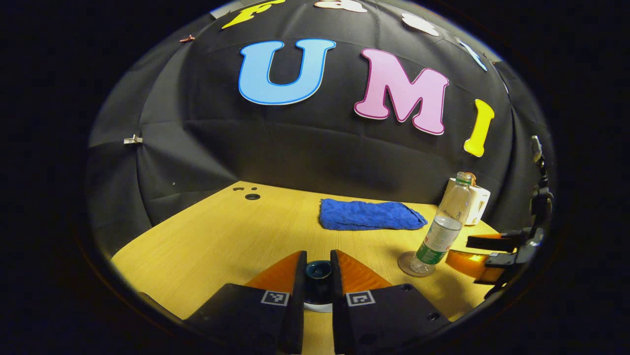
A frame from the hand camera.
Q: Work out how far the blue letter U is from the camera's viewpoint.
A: 40.5 centimetres
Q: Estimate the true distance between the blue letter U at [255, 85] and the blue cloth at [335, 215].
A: 52.7 centimetres
